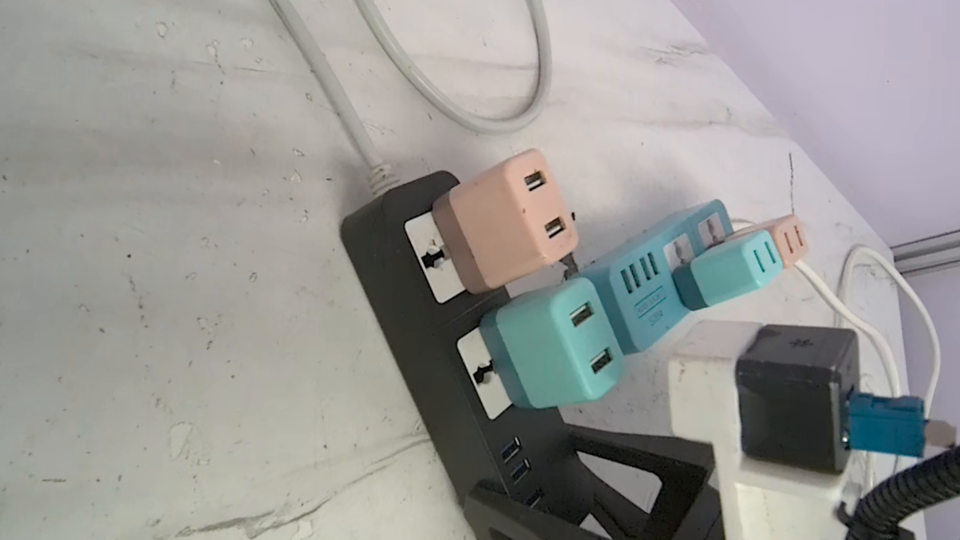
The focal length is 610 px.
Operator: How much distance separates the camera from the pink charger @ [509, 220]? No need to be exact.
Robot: 9 in
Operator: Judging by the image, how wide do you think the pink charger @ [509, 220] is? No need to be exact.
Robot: 2 in
